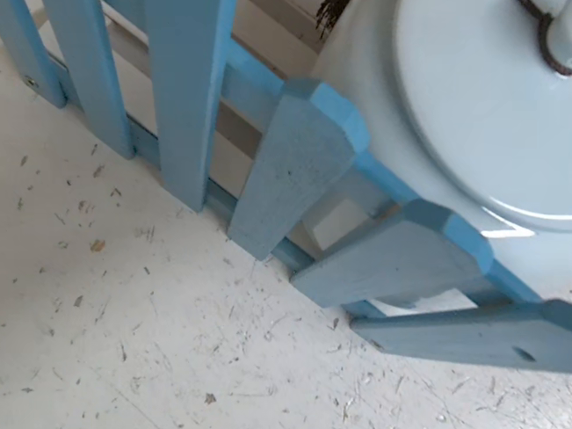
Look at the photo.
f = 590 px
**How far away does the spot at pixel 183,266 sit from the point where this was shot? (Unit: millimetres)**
272 mm.

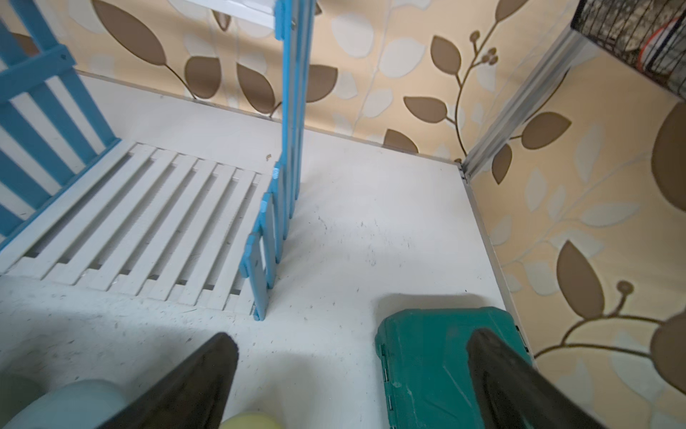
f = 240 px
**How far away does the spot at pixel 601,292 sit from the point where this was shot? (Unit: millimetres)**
332 mm.

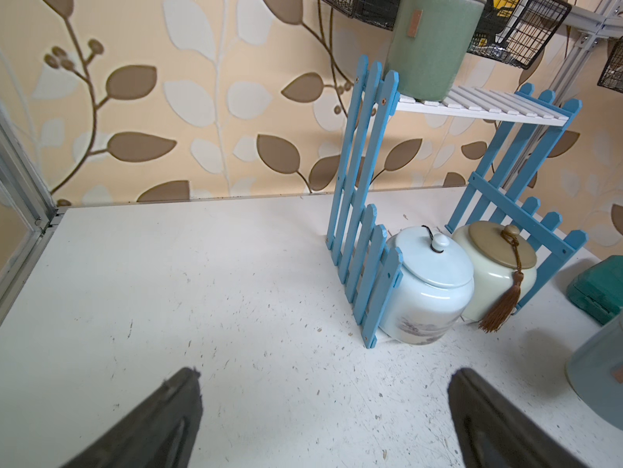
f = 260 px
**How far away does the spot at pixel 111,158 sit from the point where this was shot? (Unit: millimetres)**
490 mm.

